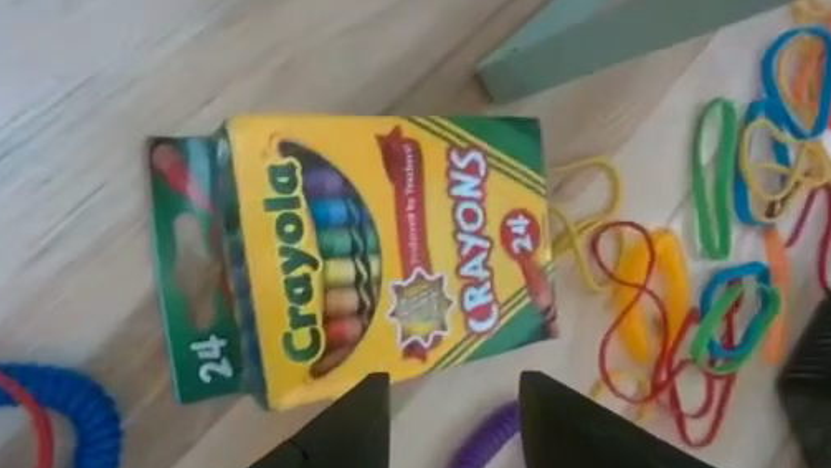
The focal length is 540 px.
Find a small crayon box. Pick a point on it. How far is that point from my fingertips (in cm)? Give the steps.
Where the fingertips would meet: pixel (461, 393), depth ≈ 11.0 cm
Small crayon box: pixel (377, 212), depth ≈ 13.9 cm
Forward = object depth − fingertip depth = 13.9 − 11.0 = 2.9 cm
Right of the fingertips ≈ -1.9 cm
Down from the fingertips ≈ -4.2 cm
Distance = √(forward² + right² + down²) = √(2.9² + (-1.9)² + (-4.2)²) = 5.4 cm
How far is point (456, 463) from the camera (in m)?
0.191
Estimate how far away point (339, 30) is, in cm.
16.2
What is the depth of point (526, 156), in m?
0.163
